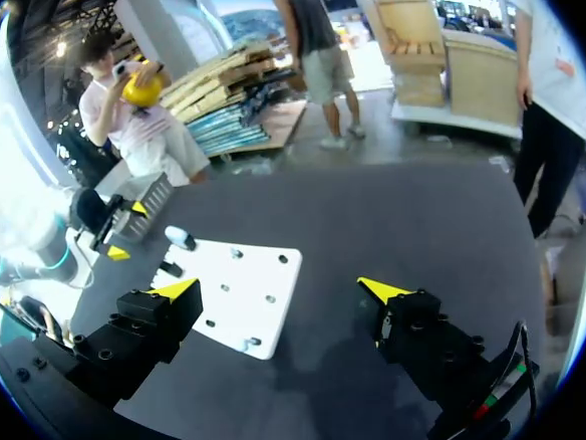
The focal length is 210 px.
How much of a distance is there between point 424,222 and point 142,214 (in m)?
0.487

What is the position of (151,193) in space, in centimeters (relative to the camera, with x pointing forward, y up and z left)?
(50.7, 7.1, 40.5)

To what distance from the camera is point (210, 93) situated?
1498 mm

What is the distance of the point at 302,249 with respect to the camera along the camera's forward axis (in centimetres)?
30.7

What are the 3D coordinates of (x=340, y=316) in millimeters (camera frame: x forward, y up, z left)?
(228, -114, -56)

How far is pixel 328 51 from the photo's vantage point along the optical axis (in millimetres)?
1041

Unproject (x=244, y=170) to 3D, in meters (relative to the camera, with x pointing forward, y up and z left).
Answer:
(1.868, 0.451, 0.443)

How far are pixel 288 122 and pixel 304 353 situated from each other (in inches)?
84.68

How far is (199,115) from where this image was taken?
1.655 meters

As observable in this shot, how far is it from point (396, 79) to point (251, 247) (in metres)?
1.596

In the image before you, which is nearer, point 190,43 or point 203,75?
point 203,75

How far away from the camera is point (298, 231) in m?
0.331

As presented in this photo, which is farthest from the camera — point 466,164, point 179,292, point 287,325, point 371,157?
point 371,157

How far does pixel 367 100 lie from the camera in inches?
75.70

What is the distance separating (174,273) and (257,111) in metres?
2.137

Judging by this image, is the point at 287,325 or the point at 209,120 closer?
the point at 287,325

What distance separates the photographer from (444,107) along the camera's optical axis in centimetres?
113.6

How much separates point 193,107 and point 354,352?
2.085 m

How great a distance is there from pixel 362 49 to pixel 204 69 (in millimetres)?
3319

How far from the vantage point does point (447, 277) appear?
0.199 m

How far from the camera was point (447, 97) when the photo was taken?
113.8 cm

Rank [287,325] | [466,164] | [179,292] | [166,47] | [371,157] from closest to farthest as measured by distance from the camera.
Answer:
[179,292], [287,325], [466,164], [371,157], [166,47]

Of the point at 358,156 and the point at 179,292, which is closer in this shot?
the point at 179,292
